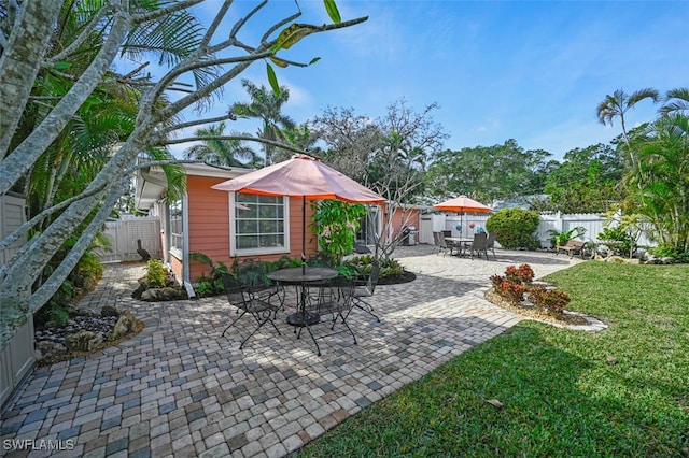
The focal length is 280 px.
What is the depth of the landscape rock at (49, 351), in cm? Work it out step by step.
Endpoints: (36, 352), (66, 347)
True span ≈ 35.8 cm
Apparent span = √((66 − 36)² + (352 − 347)²) = 30 px
Distance from the camera = focal length × true span / apparent span = 280 × 35.8 / 30 = 334.1 cm
